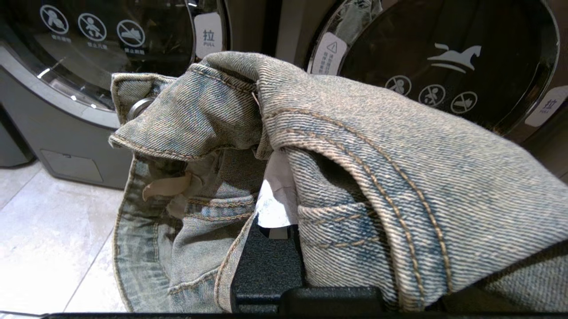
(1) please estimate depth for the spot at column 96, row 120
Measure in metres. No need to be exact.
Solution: 0.73 m from the camera.
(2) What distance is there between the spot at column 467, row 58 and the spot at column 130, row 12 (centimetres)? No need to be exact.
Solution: About 66 cm apart.
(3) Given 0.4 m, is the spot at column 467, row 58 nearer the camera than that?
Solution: no
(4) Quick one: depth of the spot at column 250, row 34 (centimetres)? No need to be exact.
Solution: The spot at column 250, row 34 sits about 59 cm away.
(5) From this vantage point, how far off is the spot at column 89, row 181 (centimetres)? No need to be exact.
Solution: It's 93 cm away.
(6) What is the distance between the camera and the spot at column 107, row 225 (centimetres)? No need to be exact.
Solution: It's about 87 cm away.
